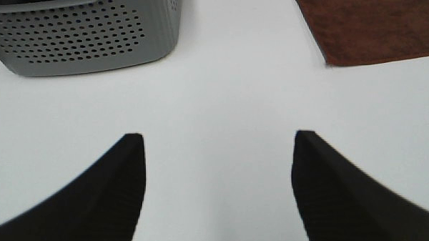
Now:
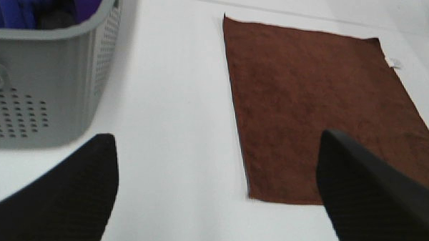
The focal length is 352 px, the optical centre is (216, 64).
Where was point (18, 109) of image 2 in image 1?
[119, 21]
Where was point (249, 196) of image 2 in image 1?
[327, 65]
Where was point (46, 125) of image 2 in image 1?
[142, 35]
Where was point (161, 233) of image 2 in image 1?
[255, 103]
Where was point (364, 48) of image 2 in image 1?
out of view
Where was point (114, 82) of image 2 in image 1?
[186, 7]
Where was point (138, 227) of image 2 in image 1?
[235, 102]
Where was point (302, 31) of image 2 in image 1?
out of view
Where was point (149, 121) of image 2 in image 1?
[223, 29]
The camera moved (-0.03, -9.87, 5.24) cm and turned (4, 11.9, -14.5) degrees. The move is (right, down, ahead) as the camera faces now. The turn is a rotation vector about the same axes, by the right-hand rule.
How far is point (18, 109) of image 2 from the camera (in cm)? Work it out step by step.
Same point in image 1: (119, 21)
Lens distortion: small
Without the rotation = (119, 21) rotated by (-4, -11.9, 14.5) degrees = (49, 9)
Shift in y = 9 − 109 = -100 px
Pixels from centre = 9 − 64 = -55 px
Depth = (focal length × move down − pixels from centre × move ahead) ÷ shift = (352 × (-9.87) − (-55) × 5.24) ÷ (-100) = (-3474.24 − (-288.2)) ÷ (-100) = -3186.04 ÷ (-100) = 31.9 cm
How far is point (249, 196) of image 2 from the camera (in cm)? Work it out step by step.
Same point in image 1: (327, 65)
Lens distortion: small
Without the rotation = (327, 65) rotated by (-4, -11.9, 14.5) degrees = (245, 107)
Shift in y = 107 − 196 = -89 px
Pixels from centre = 107 − 64 = 43 px
Depth = (focal length × move down − pixels from centre × move ahead) ÷ shift = (352 × (-9.87) − 43 × 5.24) ÷ (-89) = (-3474.24 − 225.32) ÷ (-89) = -3699.56 ÷ (-89) = 41.6 cm
